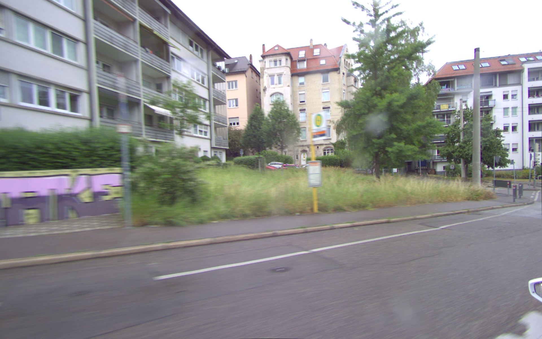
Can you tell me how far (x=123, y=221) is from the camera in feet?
23.5

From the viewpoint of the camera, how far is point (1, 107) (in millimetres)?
12486

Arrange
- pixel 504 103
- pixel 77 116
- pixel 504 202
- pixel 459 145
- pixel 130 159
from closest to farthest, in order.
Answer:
1. pixel 130 159
2. pixel 504 202
3. pixel 77 116
4. pixel 459 145
5. pixel 504 103

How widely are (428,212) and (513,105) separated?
54.7m

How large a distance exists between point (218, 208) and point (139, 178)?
236cm

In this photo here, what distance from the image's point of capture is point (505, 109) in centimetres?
4949

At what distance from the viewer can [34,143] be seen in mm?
7242

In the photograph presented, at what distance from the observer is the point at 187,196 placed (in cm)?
887

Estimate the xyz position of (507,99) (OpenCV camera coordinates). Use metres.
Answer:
(41.51, -12.29, 49.31)

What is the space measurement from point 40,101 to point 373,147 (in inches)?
728

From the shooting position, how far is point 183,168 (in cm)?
844

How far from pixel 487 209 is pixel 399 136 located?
6470mm

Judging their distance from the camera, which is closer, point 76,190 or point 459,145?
point 76,190

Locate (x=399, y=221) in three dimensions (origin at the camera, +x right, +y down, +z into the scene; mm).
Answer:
(4110, 1579, 9073)

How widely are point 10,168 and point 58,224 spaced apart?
1.78m

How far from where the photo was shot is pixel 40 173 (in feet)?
22.3

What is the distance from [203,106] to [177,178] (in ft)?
12.5

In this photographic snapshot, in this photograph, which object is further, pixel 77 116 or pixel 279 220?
pixel 77 116

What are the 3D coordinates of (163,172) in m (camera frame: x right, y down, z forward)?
(-3.20, 0.03, 8.08)

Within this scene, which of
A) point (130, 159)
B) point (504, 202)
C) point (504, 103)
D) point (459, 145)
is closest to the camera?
point (130, 159)

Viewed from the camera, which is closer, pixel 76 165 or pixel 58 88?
pixel 76 165

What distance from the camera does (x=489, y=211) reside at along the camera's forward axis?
38.6ft

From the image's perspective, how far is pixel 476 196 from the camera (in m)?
16.3
